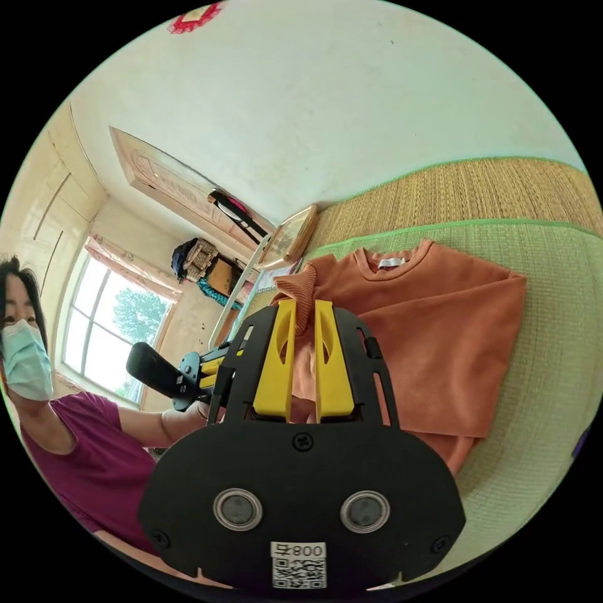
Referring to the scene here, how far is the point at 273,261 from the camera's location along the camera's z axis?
0.79 meters

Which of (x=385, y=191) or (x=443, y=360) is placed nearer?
(x=443, y=360)

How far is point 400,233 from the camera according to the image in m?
0.39

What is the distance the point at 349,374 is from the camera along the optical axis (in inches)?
2.82

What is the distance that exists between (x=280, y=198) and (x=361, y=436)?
3.443 feet

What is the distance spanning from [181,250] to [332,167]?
7.614 ft

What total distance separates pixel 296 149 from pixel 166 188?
173.8 centimetres

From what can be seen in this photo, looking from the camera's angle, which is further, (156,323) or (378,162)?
(156,323)

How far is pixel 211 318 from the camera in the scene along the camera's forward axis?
3129 millimetres

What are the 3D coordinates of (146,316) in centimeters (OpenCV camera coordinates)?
(-296.6, 20.7, 249.8)

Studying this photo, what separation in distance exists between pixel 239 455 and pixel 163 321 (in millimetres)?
3734

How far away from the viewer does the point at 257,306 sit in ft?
2.95

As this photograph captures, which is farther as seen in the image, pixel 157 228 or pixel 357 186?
pixel 157 228

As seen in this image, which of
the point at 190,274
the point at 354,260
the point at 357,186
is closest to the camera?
the point at 354,260

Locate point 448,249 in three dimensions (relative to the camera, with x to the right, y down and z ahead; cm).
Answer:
(27.8, -10.8, 25.9)

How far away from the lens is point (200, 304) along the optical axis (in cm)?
300.4

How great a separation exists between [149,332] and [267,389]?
153.36 inches

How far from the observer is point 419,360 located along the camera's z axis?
236 millimetres

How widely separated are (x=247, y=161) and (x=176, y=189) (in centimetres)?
120.1

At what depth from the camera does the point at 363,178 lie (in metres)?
0.55

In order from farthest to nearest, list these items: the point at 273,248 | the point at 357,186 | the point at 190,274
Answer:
the point at 190,274
the point at 273,248
the point at 357,186

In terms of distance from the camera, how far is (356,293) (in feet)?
1.34

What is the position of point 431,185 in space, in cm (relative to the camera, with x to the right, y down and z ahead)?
(36.2, -34.3, 35.1)
